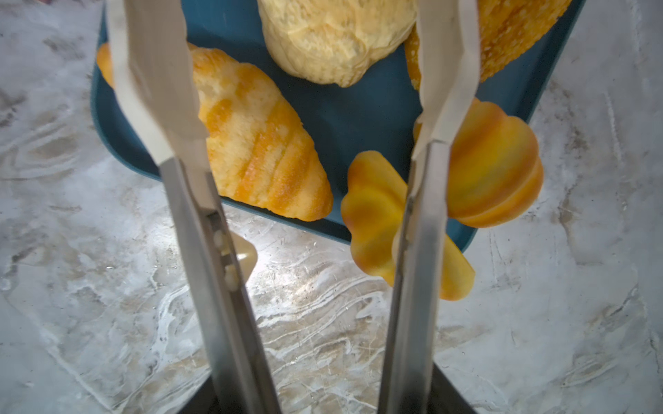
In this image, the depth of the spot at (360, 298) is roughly 20 centimetres.
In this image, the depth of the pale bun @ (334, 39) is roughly 9 centimetres.
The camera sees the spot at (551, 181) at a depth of 20 centimetres.
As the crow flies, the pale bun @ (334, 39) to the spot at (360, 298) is 18 centimetres.
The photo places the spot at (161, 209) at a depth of 16 centimetres.
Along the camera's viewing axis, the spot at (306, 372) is 21 centimetres out.
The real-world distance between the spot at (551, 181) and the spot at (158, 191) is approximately 31 centimetres.
